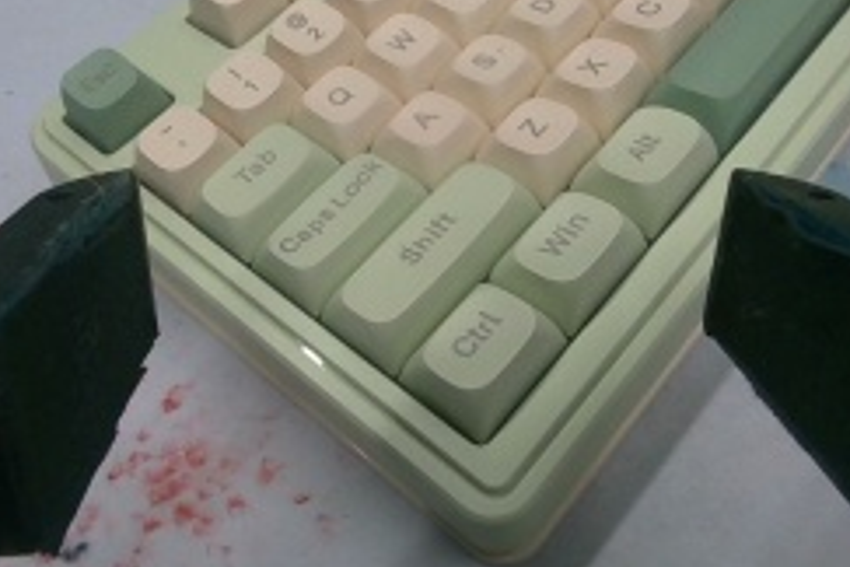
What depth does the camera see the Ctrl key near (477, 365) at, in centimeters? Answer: 11.7 centimeters
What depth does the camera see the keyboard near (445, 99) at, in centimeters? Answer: 14.8 centimeters
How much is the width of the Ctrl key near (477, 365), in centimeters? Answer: 2.1 centimeters
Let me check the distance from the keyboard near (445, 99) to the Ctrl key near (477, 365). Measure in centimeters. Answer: 5.7 centimeters
